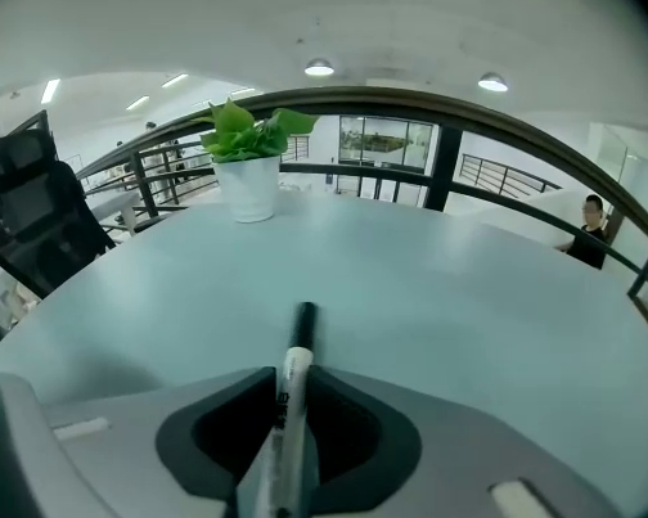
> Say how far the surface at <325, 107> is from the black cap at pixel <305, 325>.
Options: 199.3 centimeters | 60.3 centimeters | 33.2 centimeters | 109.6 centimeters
60.3 centimeters
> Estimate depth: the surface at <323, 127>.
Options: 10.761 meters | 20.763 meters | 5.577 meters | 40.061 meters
5.577 meters
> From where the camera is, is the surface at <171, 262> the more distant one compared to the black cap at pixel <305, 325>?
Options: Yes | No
Yes
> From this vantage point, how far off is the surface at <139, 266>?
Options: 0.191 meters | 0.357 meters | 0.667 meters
0.191 meters
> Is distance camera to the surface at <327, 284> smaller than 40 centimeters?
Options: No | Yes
Yes
